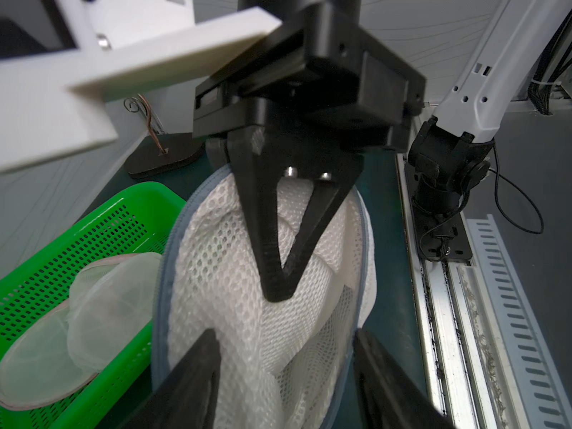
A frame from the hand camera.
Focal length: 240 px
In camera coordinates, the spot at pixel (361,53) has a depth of 2.8 inches.
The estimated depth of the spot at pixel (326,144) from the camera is 4.1 inches.
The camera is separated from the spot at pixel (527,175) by 16.3 inches.
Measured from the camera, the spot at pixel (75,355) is 12.5 inches away.
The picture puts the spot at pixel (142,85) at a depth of 2.7 inches.
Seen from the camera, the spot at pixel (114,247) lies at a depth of 17.6 inches.
